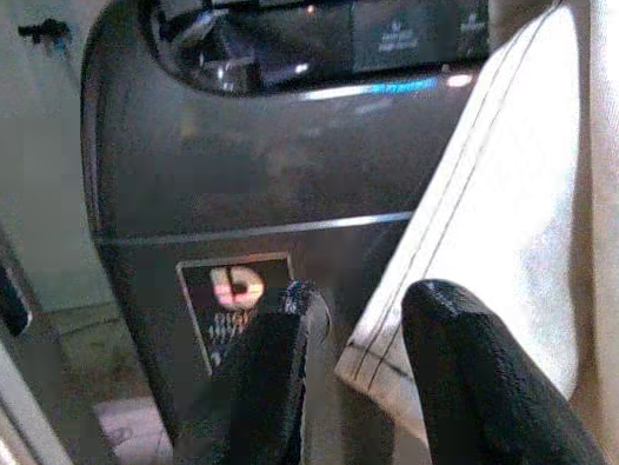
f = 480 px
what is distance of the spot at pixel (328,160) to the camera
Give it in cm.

I'd estimate 18.3 centimetres.

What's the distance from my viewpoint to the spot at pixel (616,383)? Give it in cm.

It's 11.0 centimetres away.

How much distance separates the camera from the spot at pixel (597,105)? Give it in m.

0.112 metres, roughly.

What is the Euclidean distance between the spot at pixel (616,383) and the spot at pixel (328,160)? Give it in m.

Approximately 0.117 metres.

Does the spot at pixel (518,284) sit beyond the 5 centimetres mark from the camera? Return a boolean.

True

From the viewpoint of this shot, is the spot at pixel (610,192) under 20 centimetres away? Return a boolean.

True

